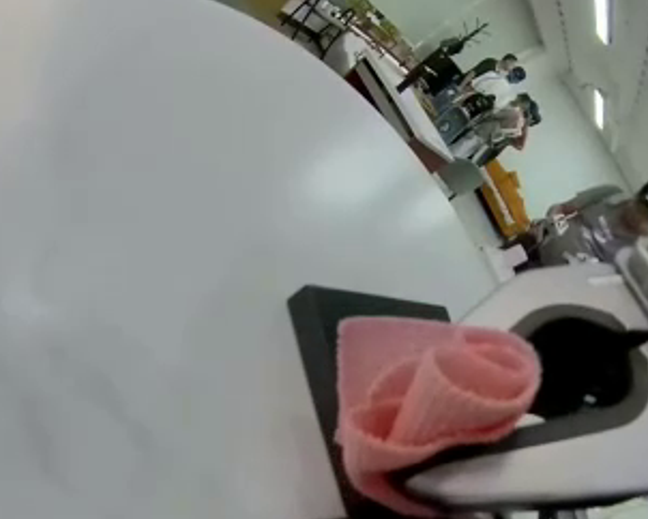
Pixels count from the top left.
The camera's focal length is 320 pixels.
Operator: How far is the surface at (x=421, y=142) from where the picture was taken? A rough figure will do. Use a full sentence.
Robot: The surface at (x=421, y=142) lies at roughly 1.5 m from the camera.
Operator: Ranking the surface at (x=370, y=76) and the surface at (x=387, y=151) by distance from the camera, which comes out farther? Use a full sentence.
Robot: Between the surface at (x=370, y=76) and the surface at (x=387, y=151), the object deeper in the scene is the surface at (x=370, y=76).
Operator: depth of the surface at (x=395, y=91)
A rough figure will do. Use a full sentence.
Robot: The camera sees the surface at (x=395, y=91) at a depth of 1.5 m.
